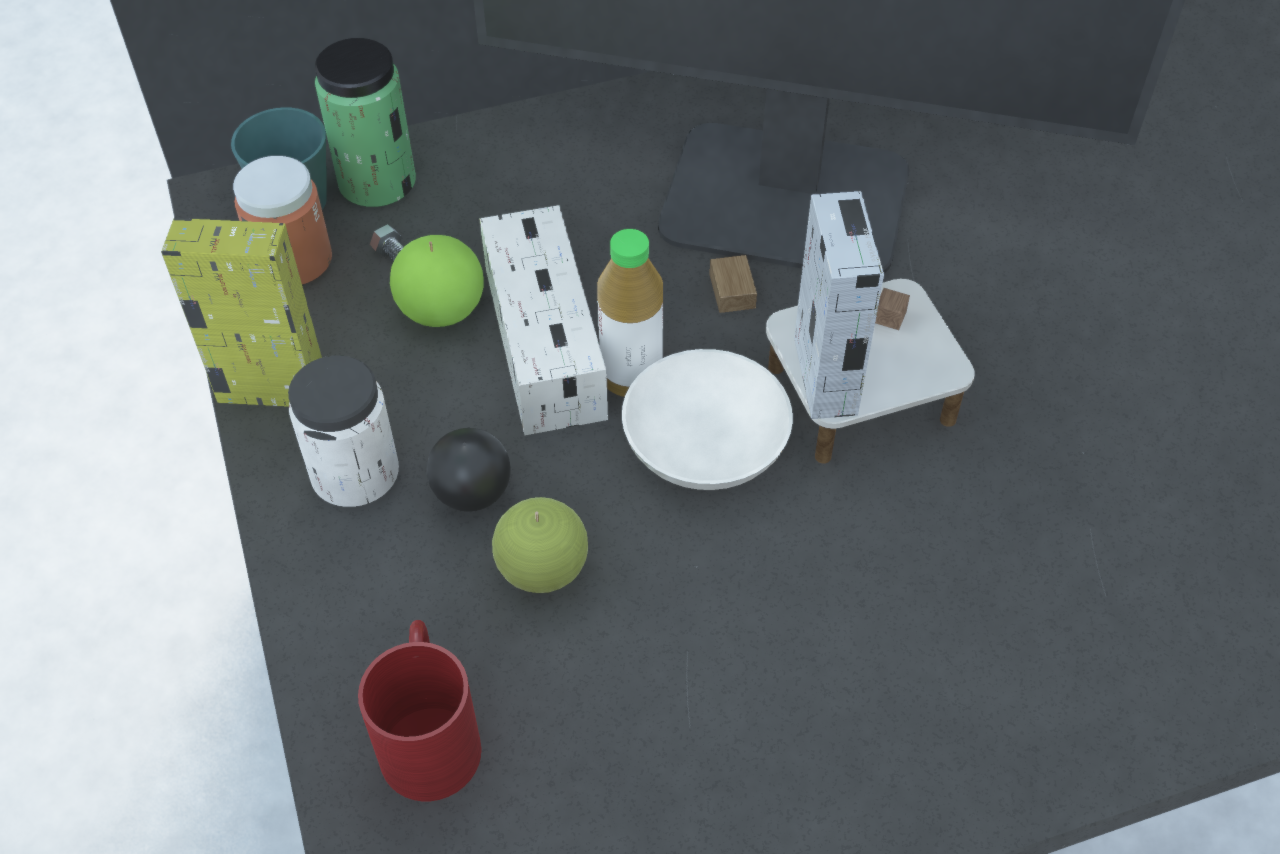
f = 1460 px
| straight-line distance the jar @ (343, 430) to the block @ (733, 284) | 0.4 m. |
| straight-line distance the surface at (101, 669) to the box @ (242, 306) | 1.1 m. |
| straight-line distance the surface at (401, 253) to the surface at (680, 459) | 0.3 m. |
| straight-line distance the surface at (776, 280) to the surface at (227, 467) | 0.5 m. |
